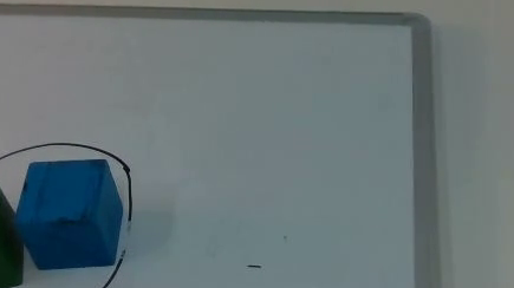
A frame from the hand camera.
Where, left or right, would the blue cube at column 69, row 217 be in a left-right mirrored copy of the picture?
Right.
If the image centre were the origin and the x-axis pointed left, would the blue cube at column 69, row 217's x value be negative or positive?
Positive.
